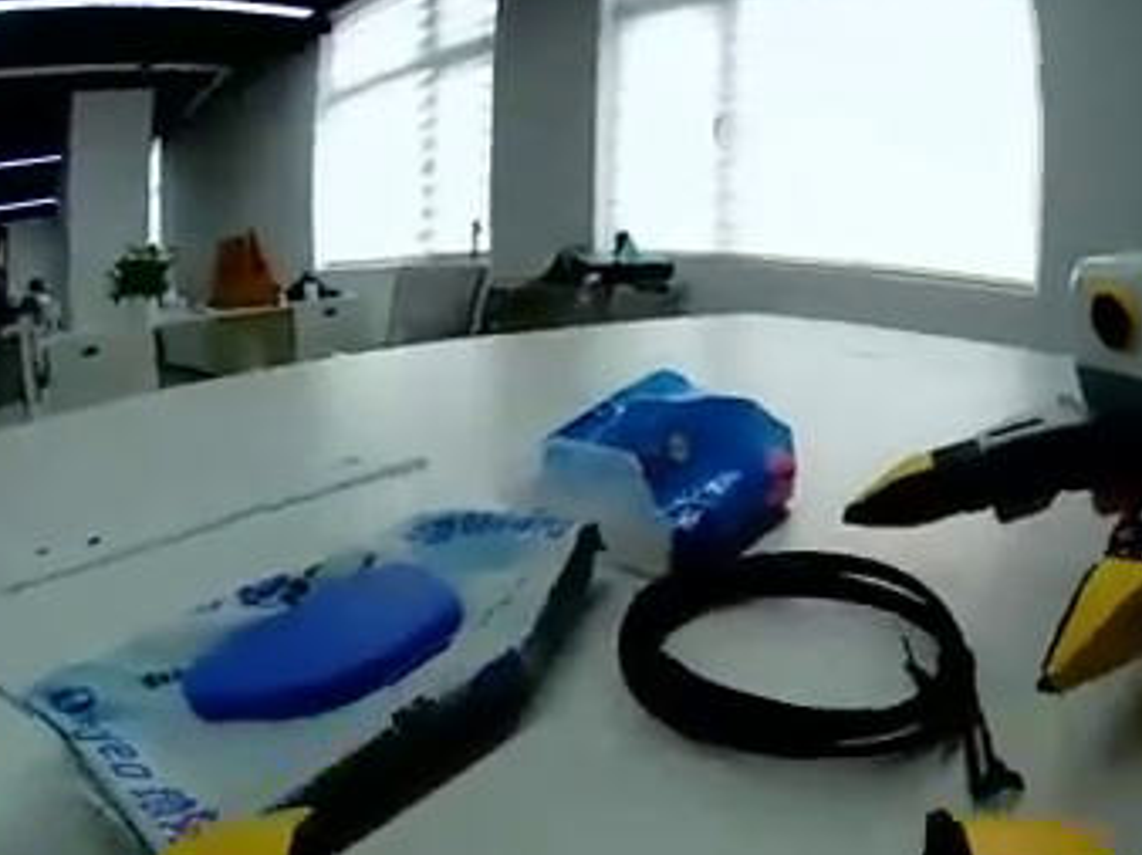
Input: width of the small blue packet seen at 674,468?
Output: 102 mm.
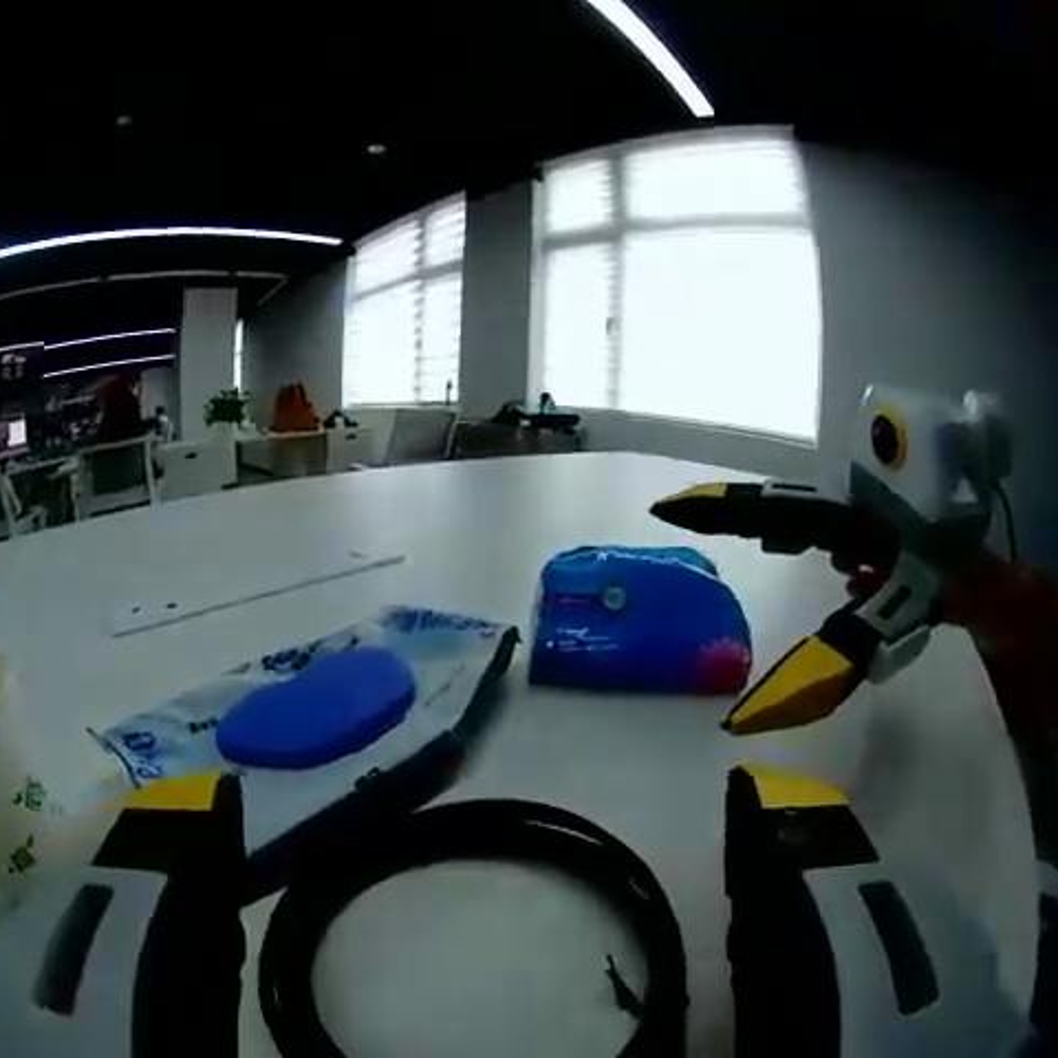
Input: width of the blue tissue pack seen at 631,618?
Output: 87 mm.
